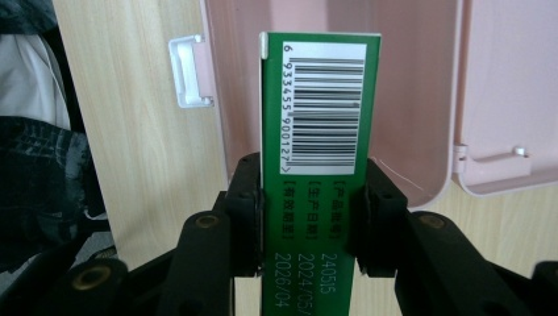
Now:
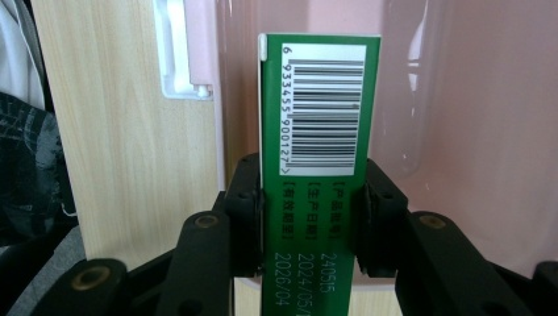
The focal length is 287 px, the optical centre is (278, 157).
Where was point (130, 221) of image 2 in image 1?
[150, 212]
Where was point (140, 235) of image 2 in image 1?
[158, 222]
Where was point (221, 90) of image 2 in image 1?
[218, 98]
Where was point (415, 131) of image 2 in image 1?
hidden
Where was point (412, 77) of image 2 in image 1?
hidden
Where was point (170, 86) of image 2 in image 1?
[183, 100]
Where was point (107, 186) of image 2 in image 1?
[129, 185]
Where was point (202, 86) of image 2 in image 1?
[206, 97]
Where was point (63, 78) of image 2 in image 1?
[91, 103]
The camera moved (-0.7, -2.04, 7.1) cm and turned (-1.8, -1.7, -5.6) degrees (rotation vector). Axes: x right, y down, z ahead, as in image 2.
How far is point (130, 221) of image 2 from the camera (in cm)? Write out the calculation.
In image 1: (150, 212)
Lens distortion: small
Without the rotation = (150, 212) rotated by (1.8, 1.7, 5.6) degrees = (156, 190)
Parallax in y = 190 - 221 = -31 px
Pixels from centre = 190 - 157 = 33 px
Depth = (focal length * move down - pixels from centre * move ahead) / parallax = (287 * (-2.04) - 33 * 7.1) / (-31) = (-585.48 - 234.3) / (-31) = -819.78 / (-31) = 26.4 cm
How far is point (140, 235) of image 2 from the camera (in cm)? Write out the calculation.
In image 1: (158, 222)
Lens distortion: small
Without the rotation = (158, 222) rotated by (1.8, 1.7, 5.6) degrees = (163, 201)
Parallax in y = 201 - 235 = -34 px
Pixels from centre = 201 - 157 = 44 px
Depth = (focal length * move down - pixels from centre * move ahead) / parallax = (287 * (-2.04) - 44 * 7.1) / (-34) = (-585.48 - 312.4) / (-34) = -897.88 / (-34) = 26.4 cm
